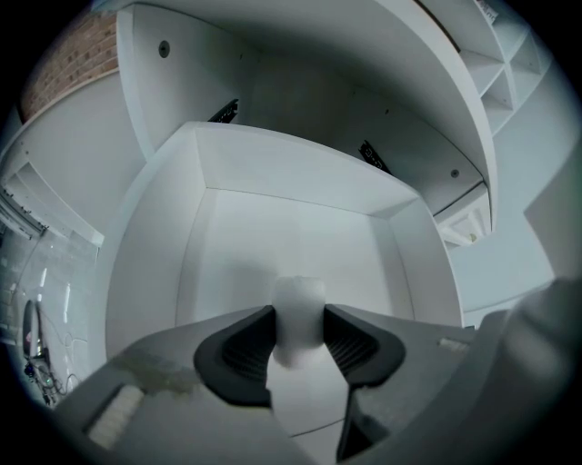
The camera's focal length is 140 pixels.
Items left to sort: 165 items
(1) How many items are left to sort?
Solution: There are 165 items left to sort.
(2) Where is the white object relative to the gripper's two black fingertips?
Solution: The white object is between the two black fingertips.
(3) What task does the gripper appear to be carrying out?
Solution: It seems to be putting a white object into a drawer or taking it out.
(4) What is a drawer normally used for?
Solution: A drawer is normally used for storing things.
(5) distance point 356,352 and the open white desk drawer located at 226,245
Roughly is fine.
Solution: Approx. 136 millimeters
